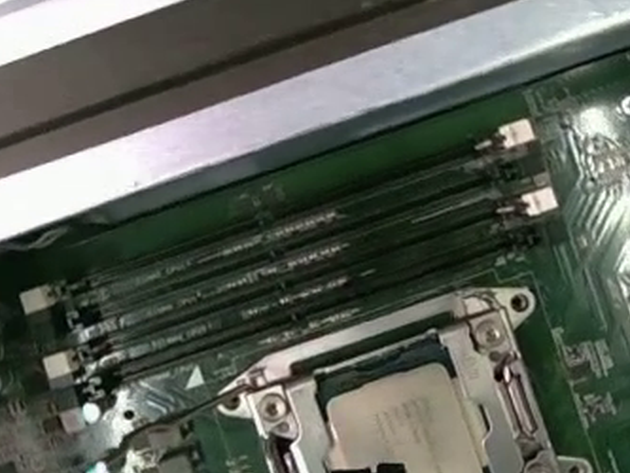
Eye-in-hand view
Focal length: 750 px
Determine the distance from point <195, 42> to point <402, 373>. Report lengths in centimetres.
=> 16.1 centimeters
Determine the distance from point <231, 472> to point <462, 55>. Report lengths in centimetres.
=> 18.4 centimeters
Determine the distance from point <443, 212> to point <481, 110>. Report lengths in centimetres.
=> 3.4 centimeters
I want to know how far point <504, 229> is from the camera. Report lengths in centimetres.
=> 22.9 centimeters
Guess how far point <443, 212> is from the lens. Report lengths in centimetres.
=> 22.9 centimeters
Checking: how far is point <195, 42> from my camera right now? Report lengths in centimetres.
=> 8.2 centimeters
